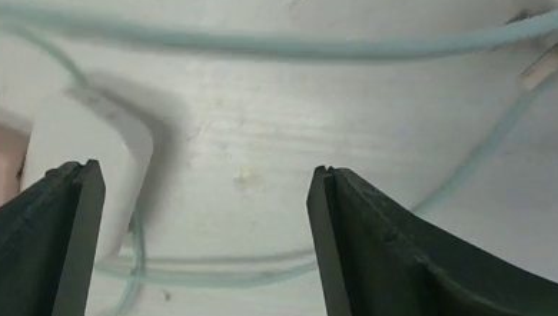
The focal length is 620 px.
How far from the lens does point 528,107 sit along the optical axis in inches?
9.06

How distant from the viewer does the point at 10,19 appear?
10.36 inches

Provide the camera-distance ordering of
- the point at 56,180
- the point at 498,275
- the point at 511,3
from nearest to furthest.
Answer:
the point at 498,275 < the point at 56,180 < the point at 511,3

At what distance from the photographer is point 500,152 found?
0.237m

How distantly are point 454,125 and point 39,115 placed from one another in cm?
16.7

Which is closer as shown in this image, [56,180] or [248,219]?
[56,180]

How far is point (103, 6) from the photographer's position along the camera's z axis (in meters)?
0.252

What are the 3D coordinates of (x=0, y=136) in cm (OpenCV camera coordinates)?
(-12.5, -0.9, 26.9)

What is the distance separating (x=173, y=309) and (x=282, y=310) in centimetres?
5.1

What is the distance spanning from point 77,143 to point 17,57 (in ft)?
0.190

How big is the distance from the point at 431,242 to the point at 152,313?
22.0 centimetres

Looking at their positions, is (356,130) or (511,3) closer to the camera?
(511,3)

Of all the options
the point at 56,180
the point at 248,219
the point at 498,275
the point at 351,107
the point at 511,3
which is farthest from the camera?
the point at 248,219

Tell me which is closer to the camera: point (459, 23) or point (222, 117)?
point (459, 23)

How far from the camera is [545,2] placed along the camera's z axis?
218 millimetres

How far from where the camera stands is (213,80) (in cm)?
25.2

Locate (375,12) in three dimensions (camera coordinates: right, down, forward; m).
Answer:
(0.035, -0.054, 0.230)

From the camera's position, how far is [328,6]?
9.19 inches

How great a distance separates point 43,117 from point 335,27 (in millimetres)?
126

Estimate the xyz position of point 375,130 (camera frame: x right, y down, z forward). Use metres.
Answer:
(0.036, -0.011, 0.244)

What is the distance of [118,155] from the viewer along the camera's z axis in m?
0.238

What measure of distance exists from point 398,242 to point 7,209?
65 mm

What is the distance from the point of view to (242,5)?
0.240 meters
